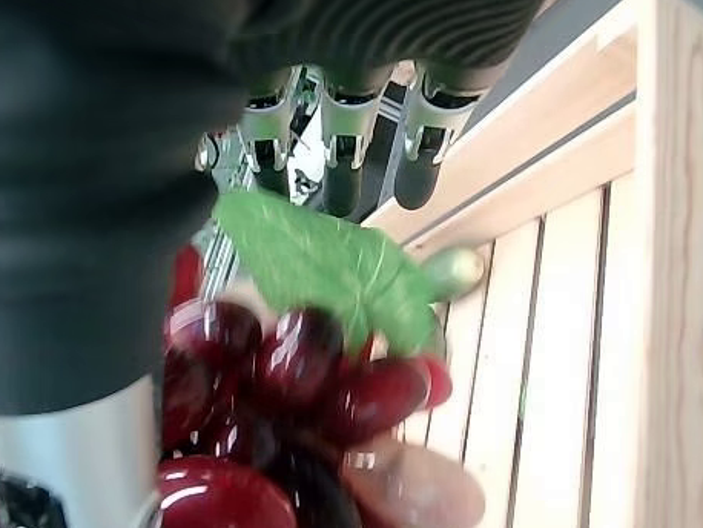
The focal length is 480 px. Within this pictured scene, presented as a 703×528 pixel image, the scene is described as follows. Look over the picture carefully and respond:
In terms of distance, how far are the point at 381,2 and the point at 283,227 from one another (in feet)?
0.267

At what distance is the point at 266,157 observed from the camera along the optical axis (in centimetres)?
17.6

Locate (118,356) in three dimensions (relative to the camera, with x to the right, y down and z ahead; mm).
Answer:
(-30, 12, 58)

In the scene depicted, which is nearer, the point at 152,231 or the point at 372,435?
the point at 152,231

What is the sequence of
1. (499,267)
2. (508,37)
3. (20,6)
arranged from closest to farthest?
(20,6), (508,37), (499,267)

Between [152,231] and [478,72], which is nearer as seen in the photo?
[152,231]

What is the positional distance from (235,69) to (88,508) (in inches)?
2.66

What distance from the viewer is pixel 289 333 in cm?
12.2

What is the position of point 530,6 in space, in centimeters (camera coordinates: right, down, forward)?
(2.8, -4.1, 9.1)

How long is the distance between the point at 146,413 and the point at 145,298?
0.070ft

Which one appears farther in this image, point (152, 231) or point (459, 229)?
point (459, 229)

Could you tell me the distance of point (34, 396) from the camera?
54 millimetres

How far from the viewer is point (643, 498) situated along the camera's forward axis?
0.172 meters

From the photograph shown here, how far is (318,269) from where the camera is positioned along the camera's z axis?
5.86 inches

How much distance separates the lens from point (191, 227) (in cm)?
6.2

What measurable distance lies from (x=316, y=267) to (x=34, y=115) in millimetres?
109

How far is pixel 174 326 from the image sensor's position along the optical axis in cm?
11.4

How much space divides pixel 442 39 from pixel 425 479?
0.115 meters

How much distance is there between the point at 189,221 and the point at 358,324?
0.296 feet

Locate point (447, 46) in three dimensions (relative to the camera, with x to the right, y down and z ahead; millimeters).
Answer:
(16, -37, 93)

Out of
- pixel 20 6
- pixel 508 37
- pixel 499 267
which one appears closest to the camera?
pixel 20 6

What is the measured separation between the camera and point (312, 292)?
5.70 inches

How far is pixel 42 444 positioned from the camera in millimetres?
58
